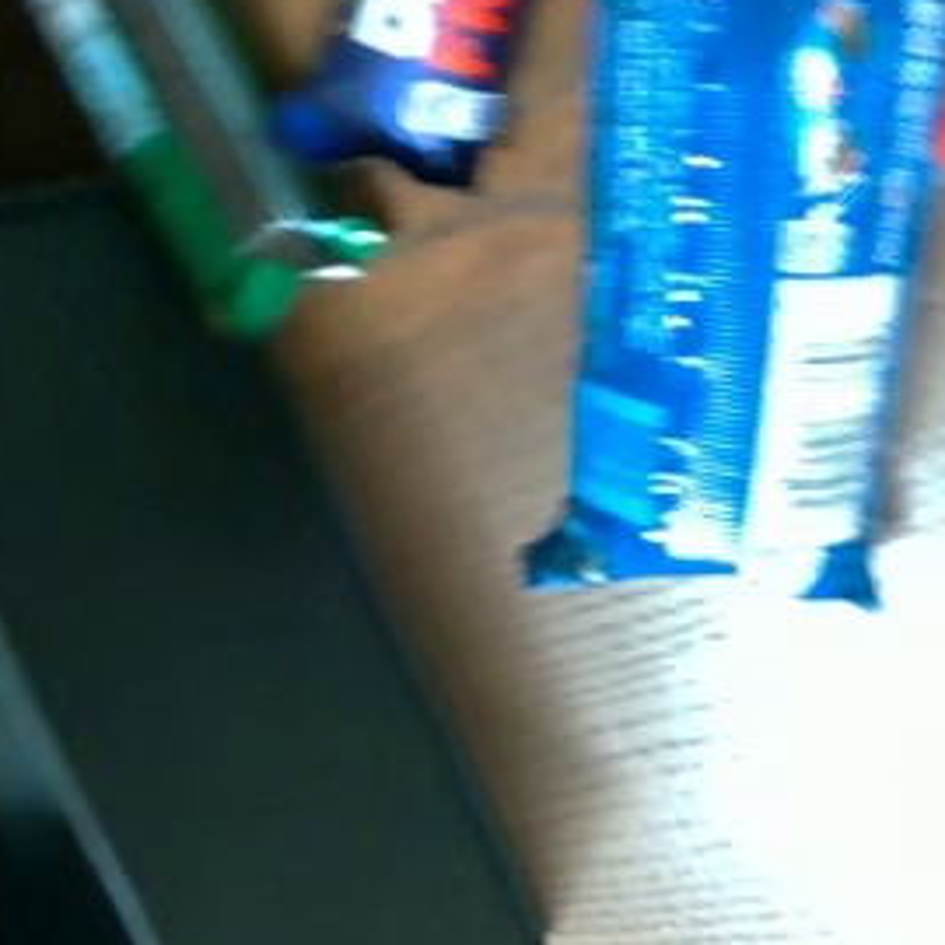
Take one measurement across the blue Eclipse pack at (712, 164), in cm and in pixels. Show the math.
True span ≈ 4.1 cm
Edges: (591, 154), (933, 185)
Span in pixels = sqrt((933 - 591)^2 + (185 - 154)^2) = 343 px
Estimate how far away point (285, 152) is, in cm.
19.5
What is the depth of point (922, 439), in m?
0.171
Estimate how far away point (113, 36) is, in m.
0.198
